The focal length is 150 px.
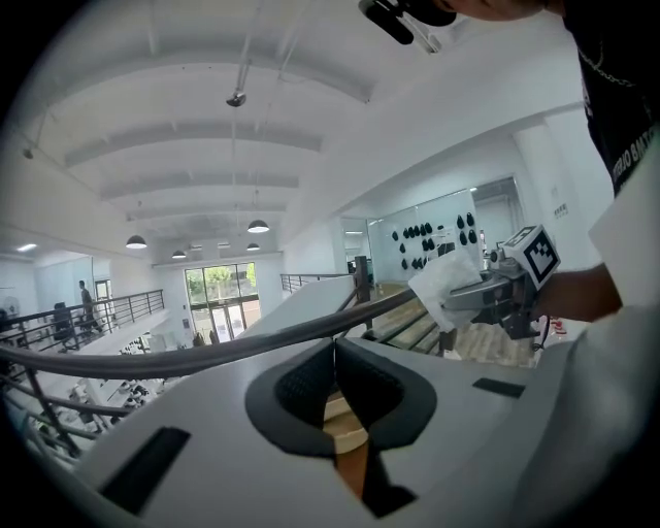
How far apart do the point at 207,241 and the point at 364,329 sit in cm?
588.6

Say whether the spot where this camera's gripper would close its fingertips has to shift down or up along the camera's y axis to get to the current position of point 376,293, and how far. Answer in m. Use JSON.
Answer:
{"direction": "down", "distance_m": 0.724}

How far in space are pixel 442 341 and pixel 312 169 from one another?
3.849 metres

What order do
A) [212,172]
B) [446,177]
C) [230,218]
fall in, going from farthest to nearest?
[230,218], [212,172], [446,177]

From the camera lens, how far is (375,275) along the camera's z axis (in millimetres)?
3998

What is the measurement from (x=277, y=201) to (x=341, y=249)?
2981mm

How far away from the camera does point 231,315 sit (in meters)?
6.160

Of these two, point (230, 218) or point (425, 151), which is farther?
point (230, 218)

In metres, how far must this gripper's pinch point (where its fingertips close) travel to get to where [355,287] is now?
2.290

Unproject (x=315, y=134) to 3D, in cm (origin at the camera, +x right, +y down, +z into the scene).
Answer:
(-29.7, -246.2, 246.7)

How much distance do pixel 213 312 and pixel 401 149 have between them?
8.277 meters

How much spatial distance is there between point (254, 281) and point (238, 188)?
420.4 centimetres

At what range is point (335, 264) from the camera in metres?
3.333

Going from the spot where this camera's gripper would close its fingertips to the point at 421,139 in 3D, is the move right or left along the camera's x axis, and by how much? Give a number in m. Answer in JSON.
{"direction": "right", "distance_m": 0.951}

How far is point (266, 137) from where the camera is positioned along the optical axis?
223.1cm

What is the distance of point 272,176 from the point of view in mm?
3623

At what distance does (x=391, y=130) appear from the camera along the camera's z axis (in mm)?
1514

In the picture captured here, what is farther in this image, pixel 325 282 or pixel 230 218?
pixel 230 218

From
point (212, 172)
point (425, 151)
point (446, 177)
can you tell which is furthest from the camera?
point (212, 172)

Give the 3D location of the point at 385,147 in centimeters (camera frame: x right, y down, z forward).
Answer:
(68.6, -145.8, 164.3)

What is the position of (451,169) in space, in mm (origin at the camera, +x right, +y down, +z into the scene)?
(1657, -1294, 1634)

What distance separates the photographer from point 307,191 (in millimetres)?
3588

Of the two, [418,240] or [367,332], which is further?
[418,240]

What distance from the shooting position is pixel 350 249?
4273mm

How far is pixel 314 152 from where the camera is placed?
2.915m

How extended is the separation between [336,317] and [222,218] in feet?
19.211

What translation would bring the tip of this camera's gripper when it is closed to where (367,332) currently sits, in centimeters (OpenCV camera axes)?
(55.0, 99.2, 209.5)
